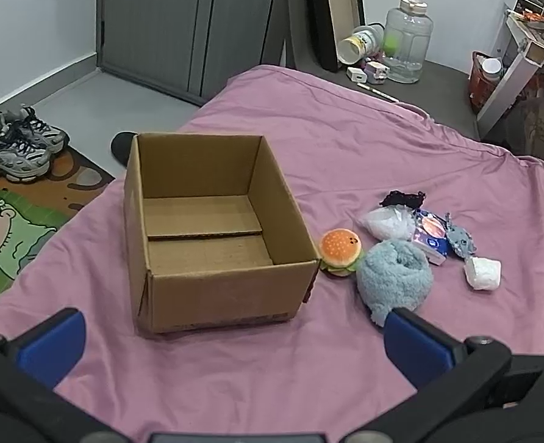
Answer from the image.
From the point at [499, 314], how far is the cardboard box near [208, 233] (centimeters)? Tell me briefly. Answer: 37.7 cm
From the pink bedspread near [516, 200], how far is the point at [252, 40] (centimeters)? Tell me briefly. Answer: 107.6 cm
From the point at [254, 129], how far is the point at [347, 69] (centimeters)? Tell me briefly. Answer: 46.4 cm
